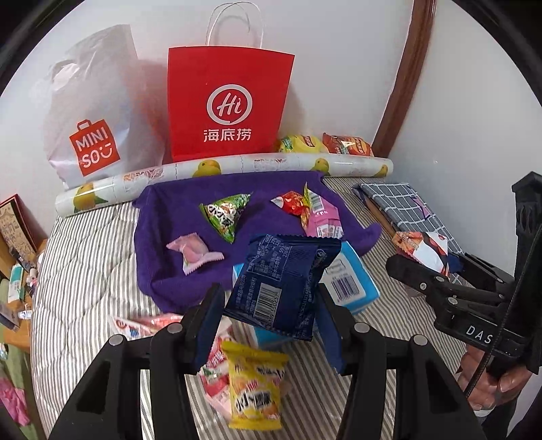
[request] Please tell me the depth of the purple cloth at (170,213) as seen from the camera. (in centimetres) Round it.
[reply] roughly 32 centimetres
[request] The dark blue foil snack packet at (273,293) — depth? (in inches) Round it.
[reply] roughly 4 inches
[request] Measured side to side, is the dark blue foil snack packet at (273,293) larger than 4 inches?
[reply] no
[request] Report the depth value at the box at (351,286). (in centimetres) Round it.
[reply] roughly 22 centimetres
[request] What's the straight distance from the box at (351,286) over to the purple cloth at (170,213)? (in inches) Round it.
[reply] roughly 12 inches
